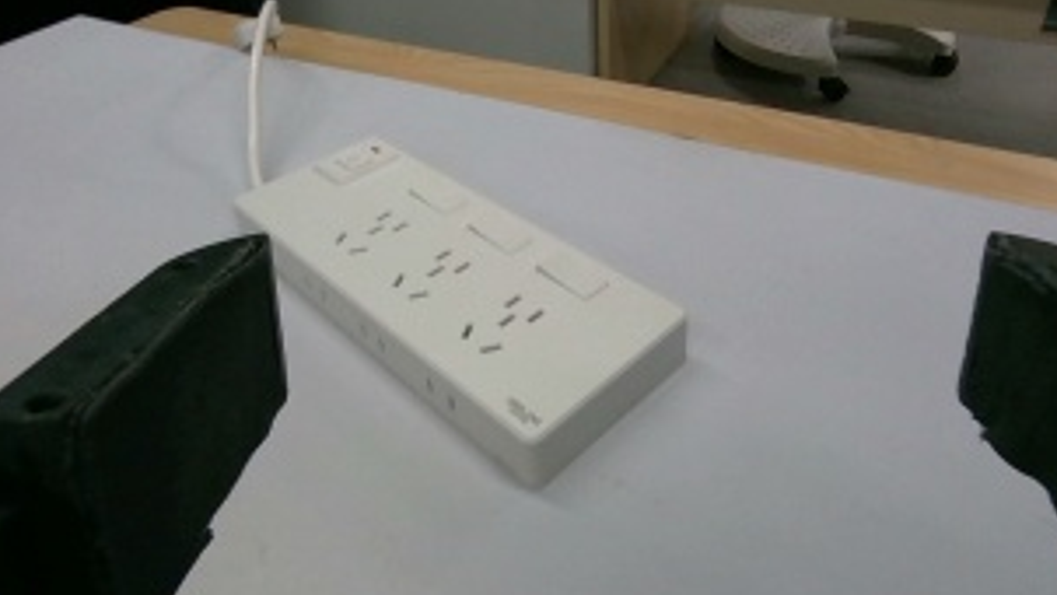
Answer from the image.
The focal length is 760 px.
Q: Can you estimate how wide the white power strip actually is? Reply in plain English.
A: 86 mm or so.
